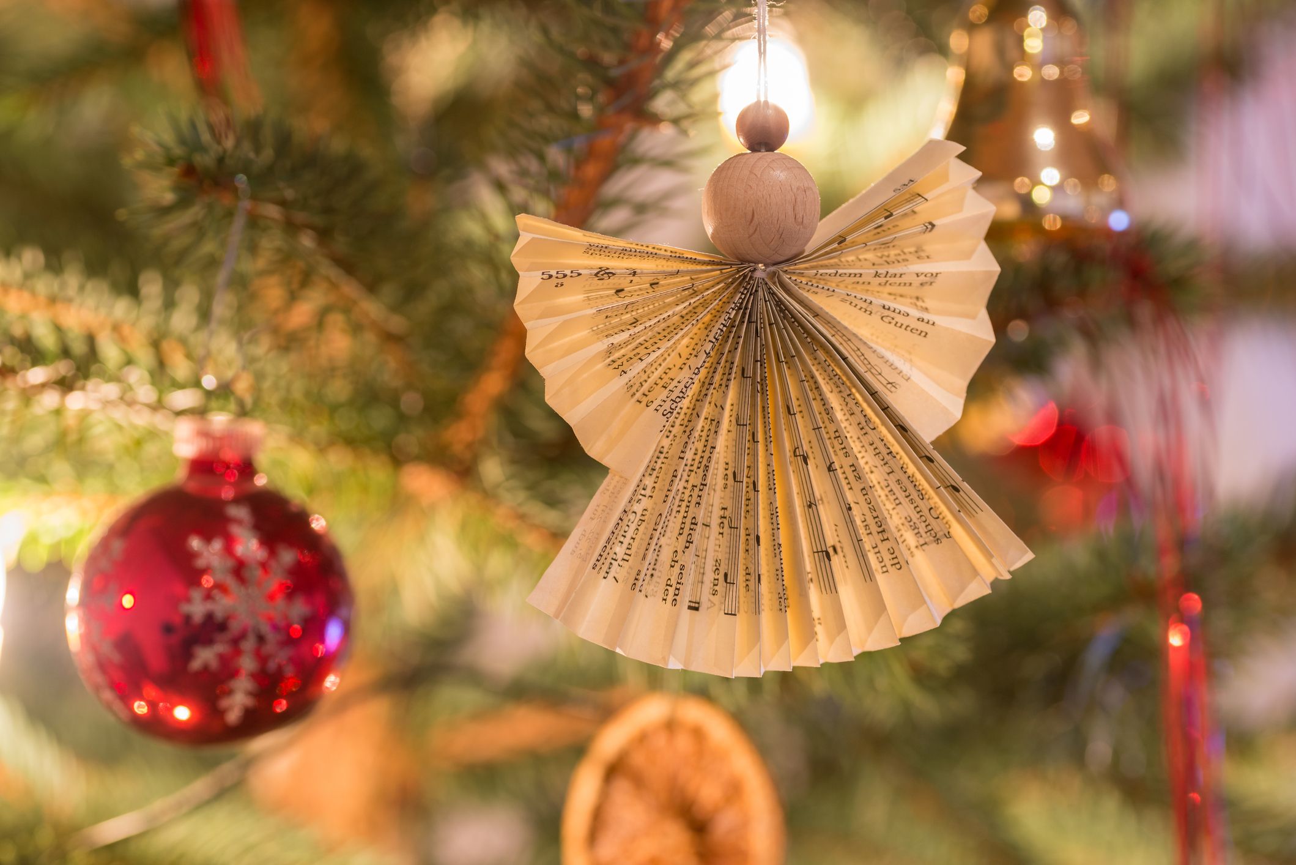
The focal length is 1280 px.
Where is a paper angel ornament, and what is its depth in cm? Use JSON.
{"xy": [770, 419], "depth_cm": 22.0}
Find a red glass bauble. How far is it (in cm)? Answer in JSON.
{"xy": [210, 599], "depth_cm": 25.4}
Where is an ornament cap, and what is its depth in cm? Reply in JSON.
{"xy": [216, 436], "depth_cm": 27.3}
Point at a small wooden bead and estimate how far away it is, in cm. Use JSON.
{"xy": [761, 208], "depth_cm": 20.9}
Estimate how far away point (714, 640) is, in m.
0.218
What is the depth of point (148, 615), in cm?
25.3
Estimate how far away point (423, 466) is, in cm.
34.9
